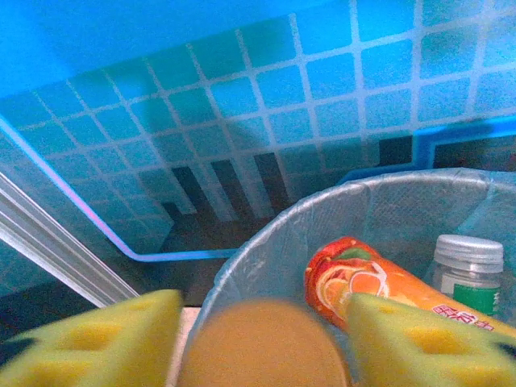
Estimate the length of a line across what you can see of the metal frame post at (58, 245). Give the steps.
Actual size ≈ 5.4 cm
Edge pixels: (40, 266), (69, 233)
Apparent size = √((69 − 40)² + (266 − 233)²) = 44 px
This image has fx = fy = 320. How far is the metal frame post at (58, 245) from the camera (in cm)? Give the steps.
Distance from the camera = focal length × actual size / apparent size = 320 × 5.4 / 44 = 39.3 cm
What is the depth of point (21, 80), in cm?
26.2
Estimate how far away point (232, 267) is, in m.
0.21
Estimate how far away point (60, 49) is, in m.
0.24
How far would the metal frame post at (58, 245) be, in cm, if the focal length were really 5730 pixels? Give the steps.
Distance from the camera = focal length × actual size / apparent size = 5730 × 5.4 / 44 = 703.2 cm
